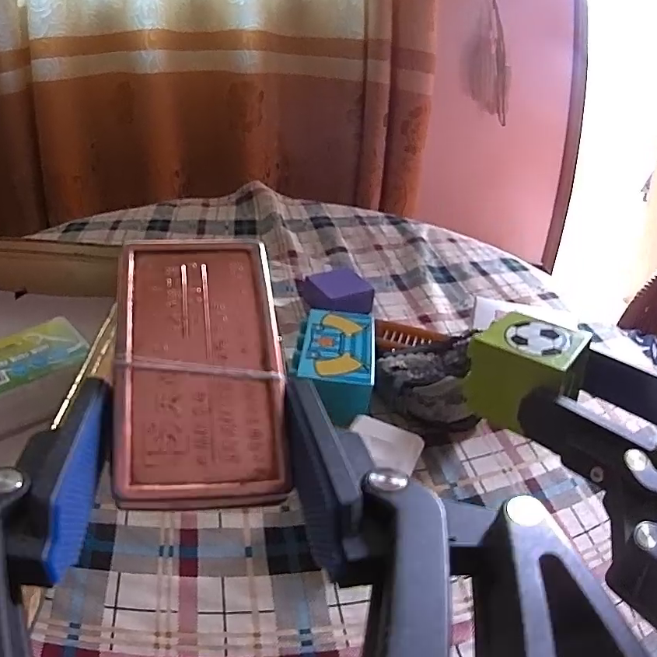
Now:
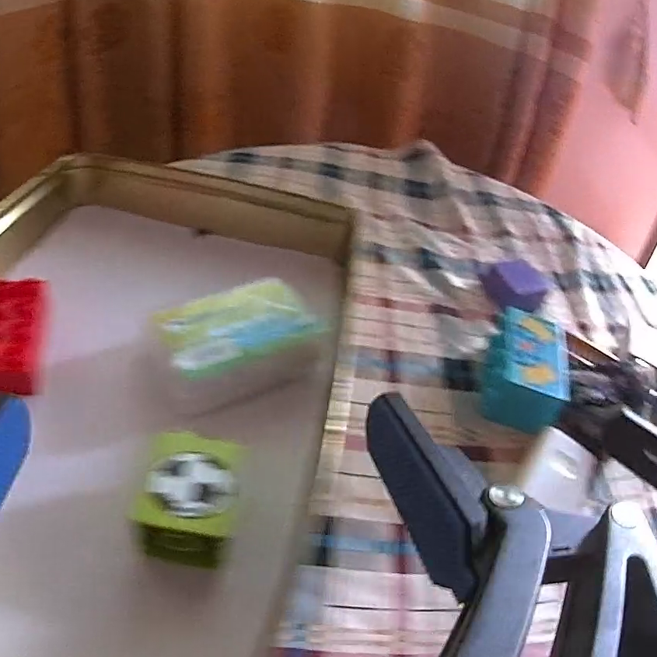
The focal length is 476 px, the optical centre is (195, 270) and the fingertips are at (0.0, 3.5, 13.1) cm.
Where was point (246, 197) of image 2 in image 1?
[47, 254]
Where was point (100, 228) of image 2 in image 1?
out of view
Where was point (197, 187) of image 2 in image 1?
[10, 252]
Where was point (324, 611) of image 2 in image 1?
[102, 612]
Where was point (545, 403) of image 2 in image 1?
[353, 393]
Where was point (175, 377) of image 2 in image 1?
out of view
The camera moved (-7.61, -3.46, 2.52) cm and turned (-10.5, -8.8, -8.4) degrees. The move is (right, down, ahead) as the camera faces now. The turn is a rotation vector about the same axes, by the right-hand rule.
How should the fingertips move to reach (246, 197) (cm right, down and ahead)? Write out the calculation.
Match in image 1: (47, 254)
Lens distortion: small
With the camera's turn undone = (47, 254) rotated by (10.5, 8.8, 8.4) degrees = (131, 151)
Disparity in x = 131 − 246 = -115 px
Pixels from centre = 131 − 195 = -64 px
Depth = (focal length × move right − pixels from centre × move ahead) / disparity = (476 × (-7.61) − (-64) × 2.52) / (-115) = (-3622.36 − (-161.28)) / (-115) = -3461.08 / (-115) = 30.1 cm
Right of the camera = (x − centre x) × depth / focal length = (246 − 195) × 30.1 / 476 = 3.2 cm
Down from the camera = (y − centre y) × depth / focal length = (197 − 270) × 30.1 / 476 = -4.6 cm
Offset = (right, down, depth) − fingertips = (3.2, -4.6, 30.1) − (0.0, 3.5, 13.1) = (3.2, -8.1, 17.0) cm
Between the fingers? no
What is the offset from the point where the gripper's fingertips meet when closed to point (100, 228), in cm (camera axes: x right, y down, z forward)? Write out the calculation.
Match in image 1: out of view, so can't triangulate
Depth by eye ≈ 31.4 cm
Right of the camera = (x − centre x) × depth / focal length = (100 − 195) × 31.4 / 476 = -6.3 cm
Down from the camera = (y − centre y) × depth / focal length = (228 − 270) × 31.4 / 476 = -2.8 cm
Offset = (right, down, depth) − fingertips = (-6.3, -2.8, 31.4) − (0.0, 3.5, 13.1) = (-6.3, -6.3, 18.3) cm
Between the fingers? no
